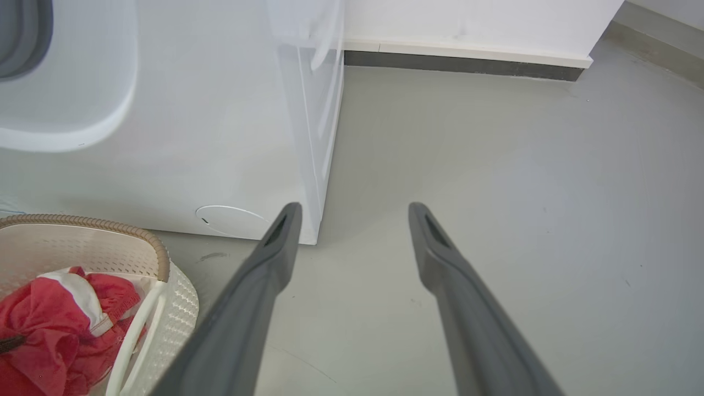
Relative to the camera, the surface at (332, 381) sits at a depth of 15 inches.
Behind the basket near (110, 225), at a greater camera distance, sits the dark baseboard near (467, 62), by 16 inches.
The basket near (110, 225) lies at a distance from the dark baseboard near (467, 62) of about 34 inches.
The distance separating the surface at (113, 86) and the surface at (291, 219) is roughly 10 inches.
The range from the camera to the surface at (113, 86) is 10 inches.
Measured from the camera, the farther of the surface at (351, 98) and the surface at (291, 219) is the surface at (351, 98).
